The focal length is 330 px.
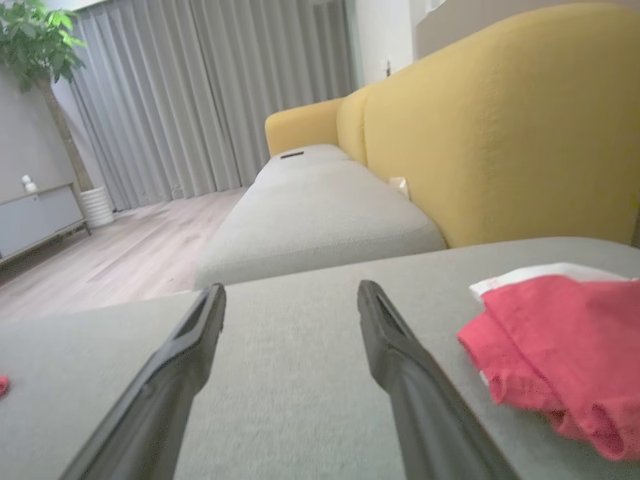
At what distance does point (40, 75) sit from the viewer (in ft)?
9.093

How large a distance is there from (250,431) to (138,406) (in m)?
0.195

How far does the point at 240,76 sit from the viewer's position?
11.625ft

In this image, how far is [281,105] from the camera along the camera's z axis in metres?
3.660

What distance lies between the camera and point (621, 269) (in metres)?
0.374

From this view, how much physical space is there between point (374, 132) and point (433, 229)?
81.8 cm

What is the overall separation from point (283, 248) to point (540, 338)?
0.529m

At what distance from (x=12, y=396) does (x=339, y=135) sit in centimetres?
262.7

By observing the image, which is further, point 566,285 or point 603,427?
point 566,285

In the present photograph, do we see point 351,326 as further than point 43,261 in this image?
No

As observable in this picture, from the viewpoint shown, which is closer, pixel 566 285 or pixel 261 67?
pixel 566 285

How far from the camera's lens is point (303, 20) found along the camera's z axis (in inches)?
134.95

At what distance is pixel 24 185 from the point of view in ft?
8.505

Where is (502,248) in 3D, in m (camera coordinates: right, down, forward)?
(0.250, 0.013, 0.477)

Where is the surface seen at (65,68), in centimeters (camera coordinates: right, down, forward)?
(-223.2, -152.2, 273.2)

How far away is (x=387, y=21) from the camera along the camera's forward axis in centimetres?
209.2

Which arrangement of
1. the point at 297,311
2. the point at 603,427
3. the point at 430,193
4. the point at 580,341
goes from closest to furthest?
the point at 603,427 < the point at 580,341 < the point at 297,311 < the point at 430,193

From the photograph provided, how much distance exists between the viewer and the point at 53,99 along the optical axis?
111.89 inches

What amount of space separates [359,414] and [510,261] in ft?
0.996

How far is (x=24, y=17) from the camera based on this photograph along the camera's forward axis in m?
2.533

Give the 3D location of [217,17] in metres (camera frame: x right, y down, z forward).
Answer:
(-1.038, -2.249, 3.364)

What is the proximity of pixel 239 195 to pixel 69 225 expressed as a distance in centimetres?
156.0

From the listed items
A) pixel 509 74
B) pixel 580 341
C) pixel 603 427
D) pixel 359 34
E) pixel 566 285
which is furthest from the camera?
pixel 359 34
